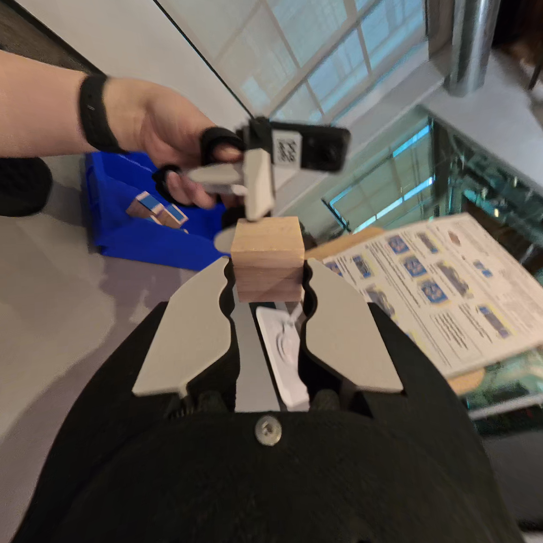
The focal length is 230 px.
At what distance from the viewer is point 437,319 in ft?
1.306

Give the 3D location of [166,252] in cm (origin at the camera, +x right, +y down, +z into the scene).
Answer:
(-17.0, -3.1, 36.9)

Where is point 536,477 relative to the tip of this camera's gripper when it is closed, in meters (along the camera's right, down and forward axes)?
(0.658, 0.515, 0.418)

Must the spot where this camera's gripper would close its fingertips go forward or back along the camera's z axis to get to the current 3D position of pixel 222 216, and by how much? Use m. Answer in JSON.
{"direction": "forward", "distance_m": 0.088}

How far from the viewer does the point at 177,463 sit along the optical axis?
0.045 metres

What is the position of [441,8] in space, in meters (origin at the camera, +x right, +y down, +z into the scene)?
(1.787, -2.763, 2.397)

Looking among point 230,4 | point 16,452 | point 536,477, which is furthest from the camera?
point 230,4

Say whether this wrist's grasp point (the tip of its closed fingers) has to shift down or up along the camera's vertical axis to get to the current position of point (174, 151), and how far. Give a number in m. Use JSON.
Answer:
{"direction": "up", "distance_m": 0.110}

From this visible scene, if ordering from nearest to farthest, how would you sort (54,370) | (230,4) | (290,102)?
(54,370) < (230,4) < (290,102)

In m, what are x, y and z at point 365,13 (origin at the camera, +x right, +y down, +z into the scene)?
(0.946, -2.599, 2.292)

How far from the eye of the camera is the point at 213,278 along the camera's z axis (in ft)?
0.355

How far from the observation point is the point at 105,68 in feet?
6.478

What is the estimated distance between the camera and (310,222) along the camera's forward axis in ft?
15.113

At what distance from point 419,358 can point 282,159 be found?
0.244 m

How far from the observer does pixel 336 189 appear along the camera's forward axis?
4.223m

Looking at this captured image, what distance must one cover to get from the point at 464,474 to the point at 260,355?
0.460 m

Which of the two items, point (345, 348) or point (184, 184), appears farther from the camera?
point (184, 184)

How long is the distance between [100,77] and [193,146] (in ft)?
0.338

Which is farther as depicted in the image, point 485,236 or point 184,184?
point 485,236

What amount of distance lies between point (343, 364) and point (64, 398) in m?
0.287

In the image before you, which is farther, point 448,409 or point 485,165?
point 485,165

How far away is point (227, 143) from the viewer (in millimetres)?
178

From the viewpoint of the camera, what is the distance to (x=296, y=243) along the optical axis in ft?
0.396

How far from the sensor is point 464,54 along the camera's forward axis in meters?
2.205

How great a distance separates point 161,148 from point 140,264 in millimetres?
218

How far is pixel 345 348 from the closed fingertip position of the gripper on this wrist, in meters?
0.082

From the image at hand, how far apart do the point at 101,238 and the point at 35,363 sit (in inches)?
5.98
